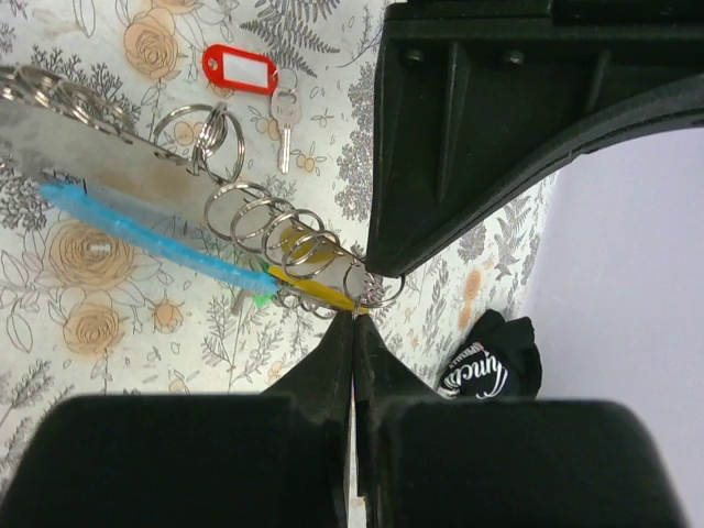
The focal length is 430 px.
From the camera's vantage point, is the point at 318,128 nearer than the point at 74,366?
No

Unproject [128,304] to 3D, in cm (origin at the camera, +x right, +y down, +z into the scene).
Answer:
(-12.4, 1.9, 23.2)

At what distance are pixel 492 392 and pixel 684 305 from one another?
0.290 metres

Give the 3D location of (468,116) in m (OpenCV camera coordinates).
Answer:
(0.034, -0.047, 0.131)

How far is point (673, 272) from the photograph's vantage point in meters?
0.557

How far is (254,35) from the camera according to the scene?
249 mm

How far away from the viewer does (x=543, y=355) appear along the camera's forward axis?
65.7cm

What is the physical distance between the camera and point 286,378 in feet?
0.292

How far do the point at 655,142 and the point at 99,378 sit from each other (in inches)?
27.39

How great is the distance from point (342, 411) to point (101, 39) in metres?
0.214

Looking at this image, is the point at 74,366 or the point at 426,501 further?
the point at 74,366

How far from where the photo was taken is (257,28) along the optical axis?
24.9 centimetres

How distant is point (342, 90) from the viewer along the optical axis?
1.002 feet

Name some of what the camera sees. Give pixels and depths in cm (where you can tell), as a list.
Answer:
- yellow tag (314, 290): 16.4 cm
- grey lanyard strap (88, 143)
- red-tagged key (242, 69): 24.6 cm
- green tag (260, 298)

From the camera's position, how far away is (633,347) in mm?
580

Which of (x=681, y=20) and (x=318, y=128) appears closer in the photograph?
(x=681, y=20)

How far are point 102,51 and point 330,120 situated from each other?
0.146 metres

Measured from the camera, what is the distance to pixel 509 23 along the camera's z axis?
0.363 feet
